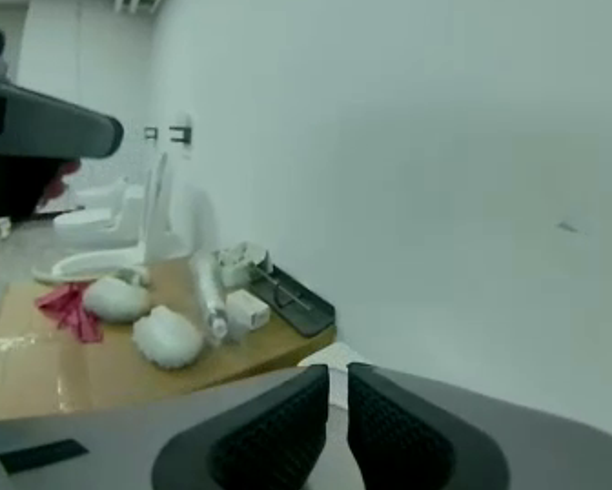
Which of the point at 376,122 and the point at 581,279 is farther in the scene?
the point at 376,122

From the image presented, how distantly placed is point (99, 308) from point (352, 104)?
2.557 feet

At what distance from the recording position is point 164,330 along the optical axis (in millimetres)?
544

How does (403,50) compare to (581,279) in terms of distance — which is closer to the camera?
(581,279)

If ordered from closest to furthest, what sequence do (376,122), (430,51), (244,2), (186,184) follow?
1. (430,51)
2. (376,122)
3. (244,2)
4. (186,184)

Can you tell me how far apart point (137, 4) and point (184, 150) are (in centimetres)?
257.3

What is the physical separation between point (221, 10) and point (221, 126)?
664 millimetres

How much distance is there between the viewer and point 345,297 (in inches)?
26.63

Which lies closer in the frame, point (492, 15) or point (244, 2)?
point (492, 15)

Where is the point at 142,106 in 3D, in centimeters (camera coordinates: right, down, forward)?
(-198.0, -159.4, 282.6)

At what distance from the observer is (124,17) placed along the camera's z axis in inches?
93.74

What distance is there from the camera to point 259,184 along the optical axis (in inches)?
36.56

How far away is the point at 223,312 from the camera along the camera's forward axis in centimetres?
65.1

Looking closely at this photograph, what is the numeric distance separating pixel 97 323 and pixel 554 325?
0.93m

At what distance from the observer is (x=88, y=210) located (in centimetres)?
188.1

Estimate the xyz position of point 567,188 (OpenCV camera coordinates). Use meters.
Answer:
(0.375, -0.075, 0.290)

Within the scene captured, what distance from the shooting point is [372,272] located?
59.9 cm

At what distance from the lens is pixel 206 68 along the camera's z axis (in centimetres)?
125.0

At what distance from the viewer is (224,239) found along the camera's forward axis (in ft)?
3.98

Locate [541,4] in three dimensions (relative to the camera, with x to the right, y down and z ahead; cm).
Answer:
(36.6, -37.7, 24.4)

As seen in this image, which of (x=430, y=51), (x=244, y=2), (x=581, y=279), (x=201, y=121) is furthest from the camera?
(x=201, y=121)

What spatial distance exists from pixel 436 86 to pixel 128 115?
3.54m

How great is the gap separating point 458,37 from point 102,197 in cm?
282.5
